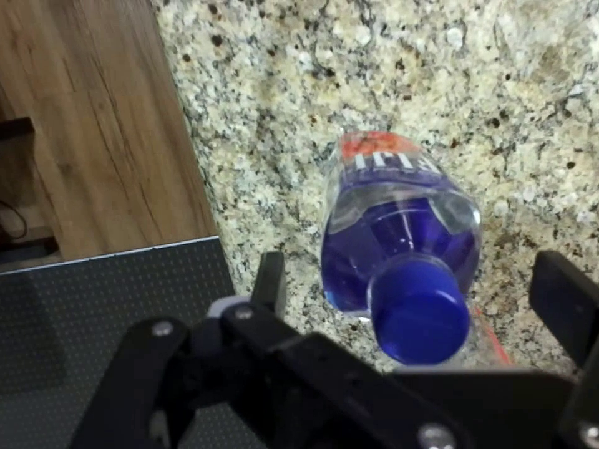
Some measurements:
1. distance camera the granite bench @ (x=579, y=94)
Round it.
about 0.3 meters
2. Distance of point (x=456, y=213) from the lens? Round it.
about 0.2 meters
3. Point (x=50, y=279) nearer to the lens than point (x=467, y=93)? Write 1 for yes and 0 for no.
0
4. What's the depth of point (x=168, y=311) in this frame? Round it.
about 1.4 meters
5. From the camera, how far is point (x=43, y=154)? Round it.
about 1.2 meters
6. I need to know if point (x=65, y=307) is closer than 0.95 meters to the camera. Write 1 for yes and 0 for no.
0
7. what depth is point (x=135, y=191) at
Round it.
about 1.2 meters
